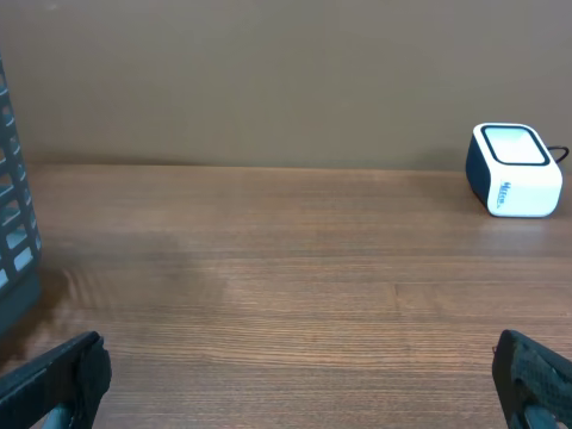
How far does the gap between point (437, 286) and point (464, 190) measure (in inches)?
9.21

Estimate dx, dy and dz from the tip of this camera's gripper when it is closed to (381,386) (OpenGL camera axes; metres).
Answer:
(0.066, -0.090, -0.180)

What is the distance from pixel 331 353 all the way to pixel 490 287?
17.7cm

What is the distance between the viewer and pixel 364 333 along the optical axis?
0.32 metres

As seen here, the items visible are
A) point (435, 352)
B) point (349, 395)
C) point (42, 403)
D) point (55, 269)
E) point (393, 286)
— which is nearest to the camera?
point (42, 403)

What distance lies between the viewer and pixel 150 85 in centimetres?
58.8

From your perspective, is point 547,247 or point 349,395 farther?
point 547,247

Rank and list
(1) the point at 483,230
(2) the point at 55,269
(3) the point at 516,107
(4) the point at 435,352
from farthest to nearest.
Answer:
1. (3) the point at 516,107
2. (1) the point at 483,230
3. (2) the point at 55,269
4. (4) the point at 435,352

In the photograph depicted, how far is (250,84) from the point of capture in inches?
22.71

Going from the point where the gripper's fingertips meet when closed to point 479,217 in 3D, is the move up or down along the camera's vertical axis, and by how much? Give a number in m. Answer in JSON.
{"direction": "up", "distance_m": 0.030}

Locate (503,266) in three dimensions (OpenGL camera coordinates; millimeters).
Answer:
(228, -54, -393)

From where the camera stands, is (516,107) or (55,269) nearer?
(55,269)

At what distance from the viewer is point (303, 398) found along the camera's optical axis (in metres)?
0.27

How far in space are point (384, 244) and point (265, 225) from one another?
0.465ft

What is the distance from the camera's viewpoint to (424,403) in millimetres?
263

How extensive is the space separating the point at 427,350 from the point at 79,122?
601 millimetres

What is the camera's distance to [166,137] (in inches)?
24.68

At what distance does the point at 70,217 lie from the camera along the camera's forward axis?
0.49 m

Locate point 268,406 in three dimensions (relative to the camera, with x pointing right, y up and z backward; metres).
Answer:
(-0.012, -0.132, -0.264)

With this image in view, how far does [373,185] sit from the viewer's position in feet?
1.84

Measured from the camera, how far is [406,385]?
0.28m

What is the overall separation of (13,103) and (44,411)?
0.69m

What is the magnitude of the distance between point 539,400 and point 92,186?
1.965 ft

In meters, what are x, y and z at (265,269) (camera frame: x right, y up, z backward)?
(-0.021, -0.056, -0.394)

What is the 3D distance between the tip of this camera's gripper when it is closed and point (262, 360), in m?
0.22

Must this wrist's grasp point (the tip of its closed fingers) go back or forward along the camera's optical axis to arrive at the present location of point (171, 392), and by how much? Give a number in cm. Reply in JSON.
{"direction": "forward", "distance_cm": 18.0}

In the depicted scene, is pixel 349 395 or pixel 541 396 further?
pixel 349 395
